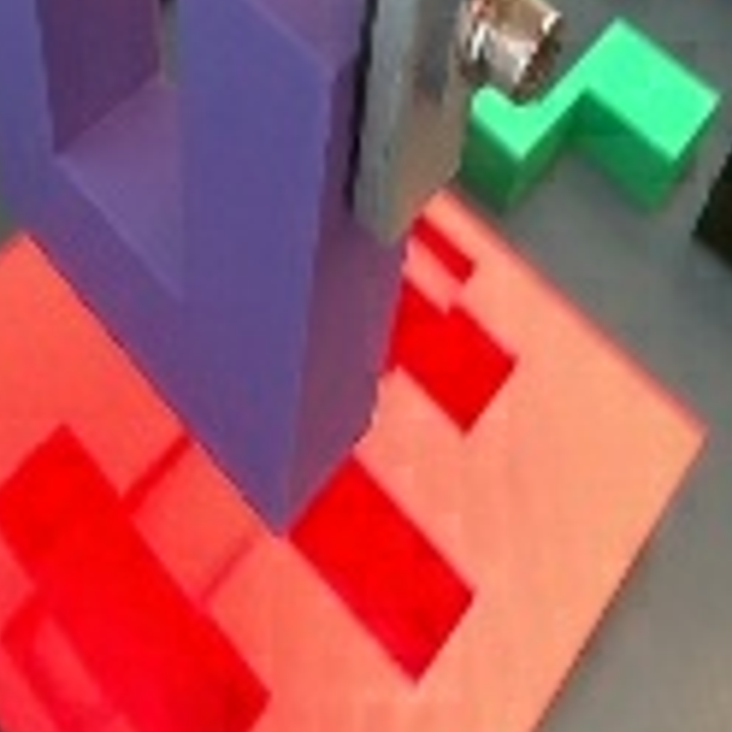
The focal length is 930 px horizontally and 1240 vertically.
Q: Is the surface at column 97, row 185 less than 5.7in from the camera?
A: No
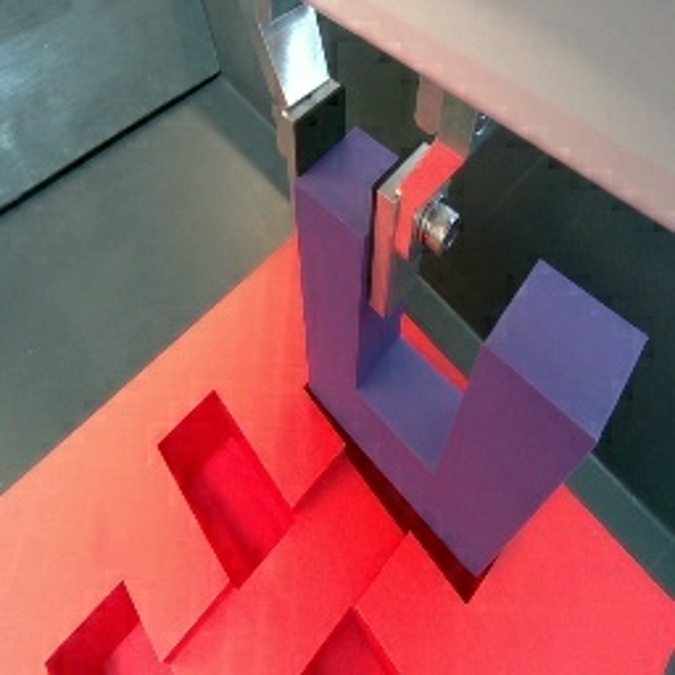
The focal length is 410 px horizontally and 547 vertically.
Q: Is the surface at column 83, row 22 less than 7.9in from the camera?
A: No
